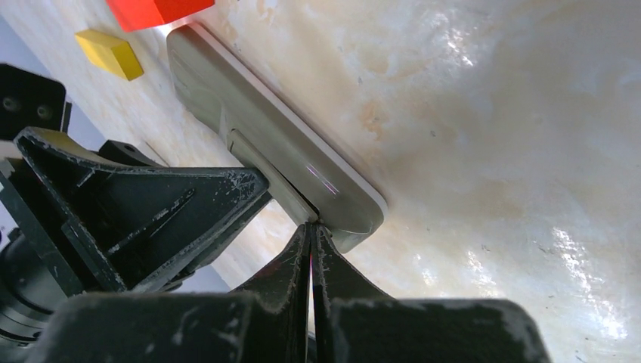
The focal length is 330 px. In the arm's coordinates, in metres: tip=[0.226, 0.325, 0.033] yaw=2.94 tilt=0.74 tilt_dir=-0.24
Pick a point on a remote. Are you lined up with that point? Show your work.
Remote: pixel (249, 121)
Going straight down, the gripper lands at: (346, 198)
Offset right in the image ≈ -0.043 m
Offset up in the image ≈ 0.035 m
Image right, in the arm's axes = (cos(yaw), sin(yaw)) = (cos(2.94), sin(2.94)) = (-0.980, 0.200)
Image up, in the arm's axes = (-sin(yaw), cos(yaw)) = (-0.200, -0.980)
Move = offset right × image right + offset up × image up = -0.043 × (-0.980, 0.200) + 0.035 × (-0.200, -0.980) = (0.035, -0.043) m
Target = tip + move = (0.226, 0.325) + (0.035, -0.043) = (0.261, 0.282) m
Length of the move = √(0.035² + (-0.043)²) = 0.055 m
Lined up (within 0.02 m)? 0.055 ≥ 0.02, so no
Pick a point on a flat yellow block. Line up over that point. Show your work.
Flat yellow block: pixel (111, 54)
Going straight down, the gripper lands at: (346, 198)
Offset right in the image ≈ -0.200 m
Offset up in the image ≈ 0.012 m
Image right, in the arm's axes = (cos(yaw), sin(yaw)) = (cos(2.94), sin(2.94)) = (-0.980, 0.200)
Image up, in the arm's axes = (-sin(yaw), cos(yaw)) = (-0.200, -0.980)
Move = offset right × image right + offset up × image up = -0.200 × (-0.980, 0.200) + 0.012 × (-0.200, -0.980) = (0.194, -0.052) m
Target = tip + move = (0.226, 0.325) + (0.194, -0.052) = (0.420, 0.273) m
Length of the move = √(0.194² + (-0.052)²) = 0.201 m
Lined up to begin with (within 0.02 m)? 0.201 ≥ 0.02, so no
